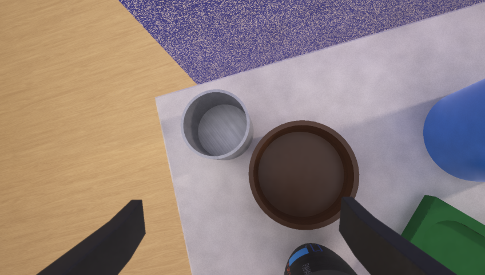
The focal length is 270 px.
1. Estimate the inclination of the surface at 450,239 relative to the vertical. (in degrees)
90
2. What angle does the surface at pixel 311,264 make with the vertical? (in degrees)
0
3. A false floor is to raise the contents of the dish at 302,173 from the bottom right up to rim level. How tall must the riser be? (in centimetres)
1.9
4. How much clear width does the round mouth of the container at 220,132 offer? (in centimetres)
4.8
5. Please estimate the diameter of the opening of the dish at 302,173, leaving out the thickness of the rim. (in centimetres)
7.5
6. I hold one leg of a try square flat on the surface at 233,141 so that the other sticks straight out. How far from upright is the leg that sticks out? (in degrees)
0
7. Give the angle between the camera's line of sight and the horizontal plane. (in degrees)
80
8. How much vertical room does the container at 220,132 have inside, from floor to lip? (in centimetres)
3.7
